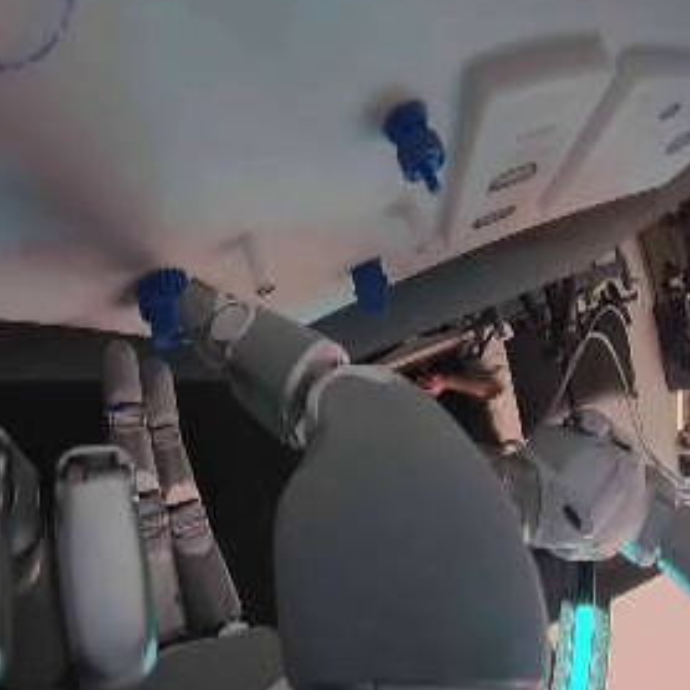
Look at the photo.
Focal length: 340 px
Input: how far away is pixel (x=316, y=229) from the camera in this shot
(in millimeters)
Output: 144 millimeters.
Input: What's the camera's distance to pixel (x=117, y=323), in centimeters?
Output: 13 centimeters.
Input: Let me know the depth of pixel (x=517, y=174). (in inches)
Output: 6 inches.
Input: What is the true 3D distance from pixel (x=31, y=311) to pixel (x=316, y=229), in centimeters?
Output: 12 centimeters.
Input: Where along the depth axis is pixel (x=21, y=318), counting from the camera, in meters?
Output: 0.08 meters.
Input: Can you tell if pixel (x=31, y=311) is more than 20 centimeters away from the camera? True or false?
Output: False.
